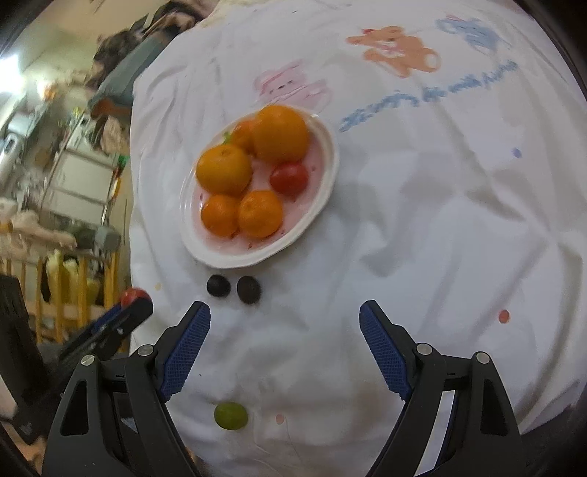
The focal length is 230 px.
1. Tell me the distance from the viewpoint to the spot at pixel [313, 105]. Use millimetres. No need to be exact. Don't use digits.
Two hundred twenty-three millimetres.
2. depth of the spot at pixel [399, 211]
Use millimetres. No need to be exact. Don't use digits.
One hundred forty-eight millimetres.
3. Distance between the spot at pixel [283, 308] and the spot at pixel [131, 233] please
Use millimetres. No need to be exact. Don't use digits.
Three hundred millimetres.
